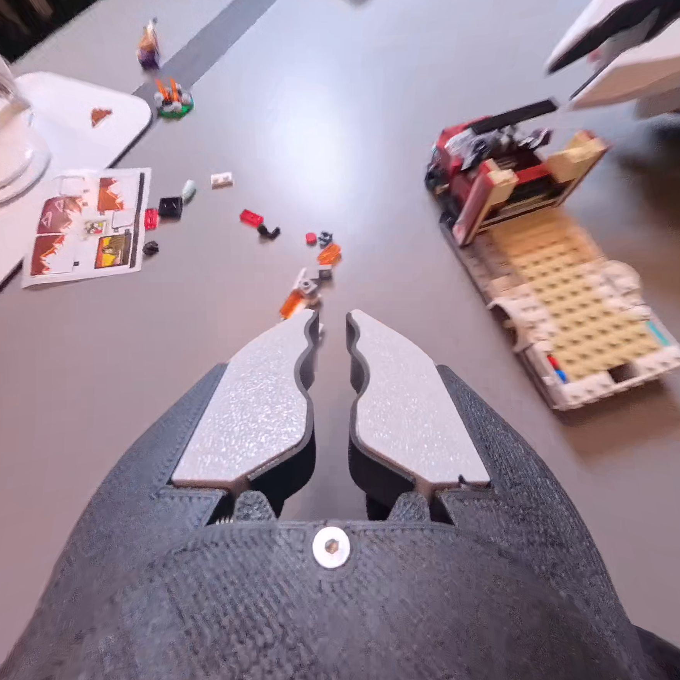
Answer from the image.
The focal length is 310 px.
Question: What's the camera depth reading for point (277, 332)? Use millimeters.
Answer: ~109 millimeters

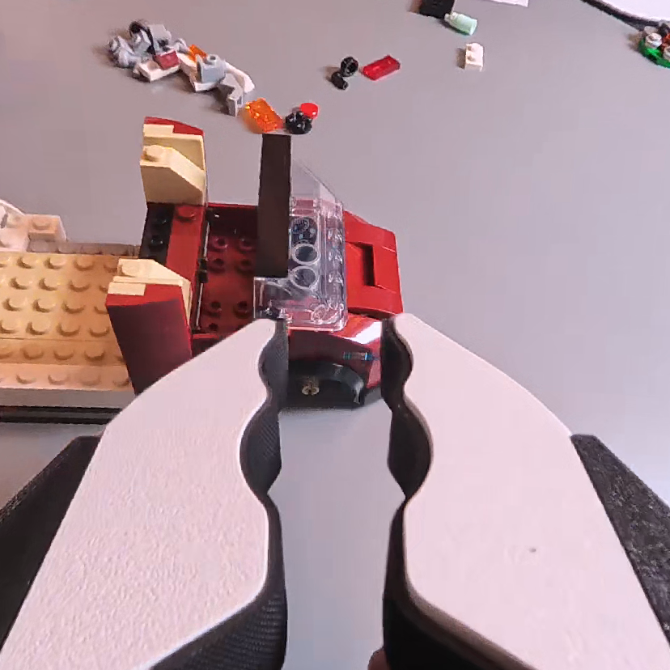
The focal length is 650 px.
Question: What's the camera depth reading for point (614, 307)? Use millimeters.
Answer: ~235 millimeters

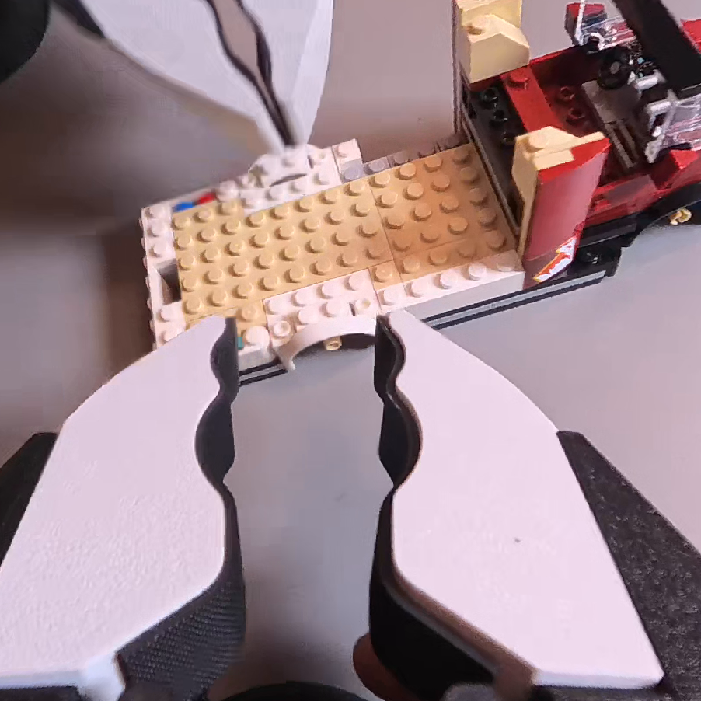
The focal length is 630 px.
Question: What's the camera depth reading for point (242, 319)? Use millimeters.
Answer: ~181 millimeters

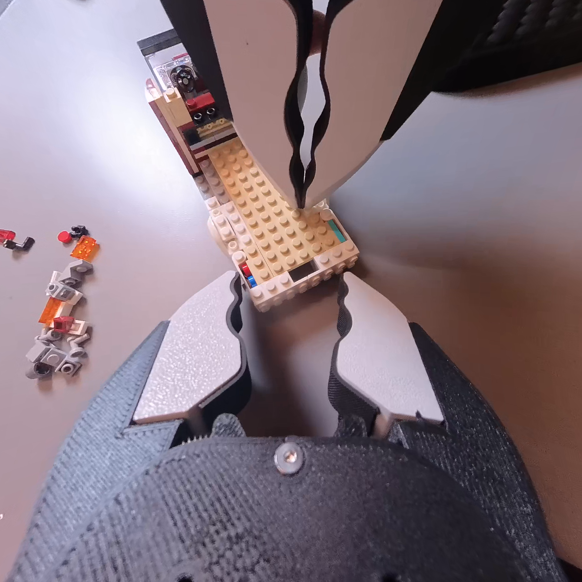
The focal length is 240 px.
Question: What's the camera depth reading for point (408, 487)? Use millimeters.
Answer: ~46 millimeters

